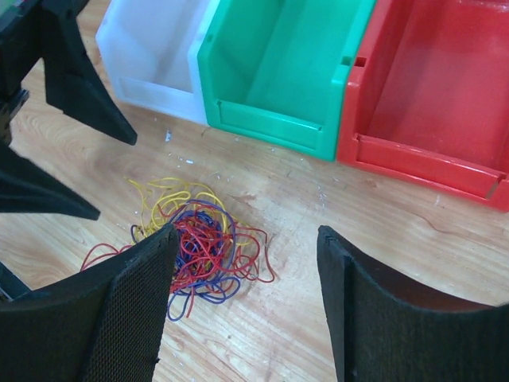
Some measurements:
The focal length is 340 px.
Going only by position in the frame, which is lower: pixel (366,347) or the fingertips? pixel (366,347)
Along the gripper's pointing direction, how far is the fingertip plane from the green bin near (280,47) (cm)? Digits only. 24.1
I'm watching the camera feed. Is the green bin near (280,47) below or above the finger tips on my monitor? above
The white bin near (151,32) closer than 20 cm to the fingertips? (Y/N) N
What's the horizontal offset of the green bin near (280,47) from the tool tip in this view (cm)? 2.3 right
